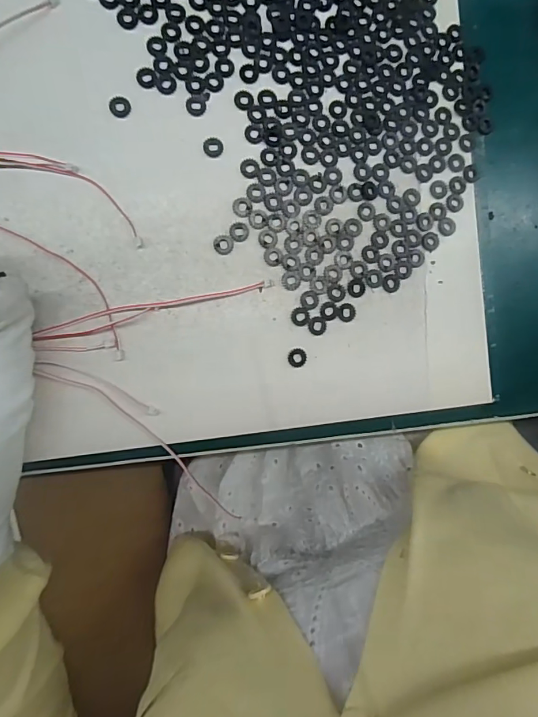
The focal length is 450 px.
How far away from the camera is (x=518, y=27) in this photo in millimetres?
244

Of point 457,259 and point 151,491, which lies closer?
point 457,259

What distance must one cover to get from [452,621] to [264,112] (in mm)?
264

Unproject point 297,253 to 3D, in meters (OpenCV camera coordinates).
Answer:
(0.017, -0.059, 0.244)

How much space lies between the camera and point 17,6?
22.1cm

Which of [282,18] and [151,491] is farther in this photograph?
[151,491]

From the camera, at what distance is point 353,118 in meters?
0.240

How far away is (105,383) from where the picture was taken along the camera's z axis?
23.8cm

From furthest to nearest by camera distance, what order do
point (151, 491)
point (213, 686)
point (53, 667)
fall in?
point (151, 491) → point (53, 667) → point (213, 686)

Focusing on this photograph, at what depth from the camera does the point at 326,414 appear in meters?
0.254

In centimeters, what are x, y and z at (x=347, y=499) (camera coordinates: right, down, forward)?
(5.6, 9.6, 32.1)

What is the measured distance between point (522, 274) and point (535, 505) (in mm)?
182

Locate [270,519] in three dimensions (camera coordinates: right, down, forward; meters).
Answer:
(0.003, 0.121, 0.358)

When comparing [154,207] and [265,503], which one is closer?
[154,207]

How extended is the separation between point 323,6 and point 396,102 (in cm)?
6.7

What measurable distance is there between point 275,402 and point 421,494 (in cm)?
10.2

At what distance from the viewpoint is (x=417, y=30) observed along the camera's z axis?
0.238 meters

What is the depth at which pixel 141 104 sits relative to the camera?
23.1cm

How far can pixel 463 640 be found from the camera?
0.631ft

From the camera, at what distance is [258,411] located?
0.251 meters

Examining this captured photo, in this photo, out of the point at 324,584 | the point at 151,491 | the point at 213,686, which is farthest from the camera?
the point at 151,491

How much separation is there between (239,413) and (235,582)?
0.103 m

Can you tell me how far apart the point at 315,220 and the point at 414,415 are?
0.126 metres
